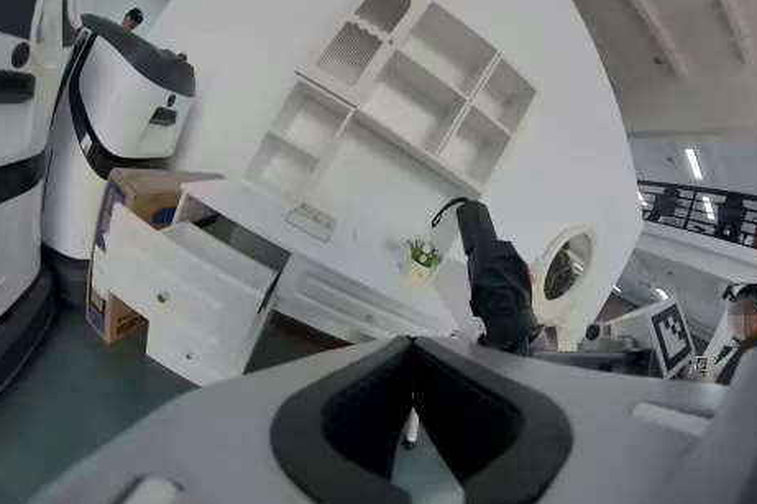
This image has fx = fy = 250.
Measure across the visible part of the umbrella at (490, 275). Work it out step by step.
Actual size ≈ 5.5 cm
Edge pixels: (468, 281), (527, 268)
Size in pixels = √((527 - 468)² + (281 - 268)²) = 60 px
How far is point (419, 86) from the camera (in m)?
1.225
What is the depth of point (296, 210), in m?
0.907
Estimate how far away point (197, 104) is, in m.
1.023
